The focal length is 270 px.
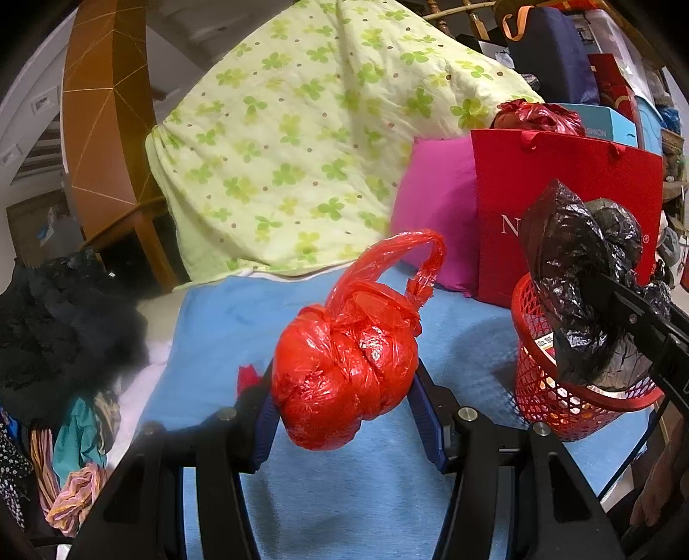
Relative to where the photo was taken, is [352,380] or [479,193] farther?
[479,193]

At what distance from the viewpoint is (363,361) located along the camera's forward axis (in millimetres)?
92

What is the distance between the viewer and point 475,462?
0.168 ft

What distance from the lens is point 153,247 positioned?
85.2 centimetres

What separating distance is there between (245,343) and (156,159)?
969 millimetres

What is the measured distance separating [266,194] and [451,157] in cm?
72.2

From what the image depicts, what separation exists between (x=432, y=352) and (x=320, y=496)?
0.939 ft

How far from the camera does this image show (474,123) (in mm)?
517

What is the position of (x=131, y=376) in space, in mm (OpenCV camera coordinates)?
(-622, 241, 558)

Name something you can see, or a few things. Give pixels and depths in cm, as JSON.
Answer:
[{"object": "red trash bag", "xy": [345, 366], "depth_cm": 9.0}, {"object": "blue blanket", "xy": [345, 496], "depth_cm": 24.4}]

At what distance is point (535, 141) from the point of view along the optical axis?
223mm

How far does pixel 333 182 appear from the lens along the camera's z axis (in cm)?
98.5

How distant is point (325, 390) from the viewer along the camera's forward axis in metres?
0.083

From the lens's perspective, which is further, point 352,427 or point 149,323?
point 149,323

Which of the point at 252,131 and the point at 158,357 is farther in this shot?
the point at 252,131

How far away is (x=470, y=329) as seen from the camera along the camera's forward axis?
1.421 feet

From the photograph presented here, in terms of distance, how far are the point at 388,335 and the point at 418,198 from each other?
0.566 m

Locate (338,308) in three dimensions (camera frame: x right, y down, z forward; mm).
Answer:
(-2, 6, 112)
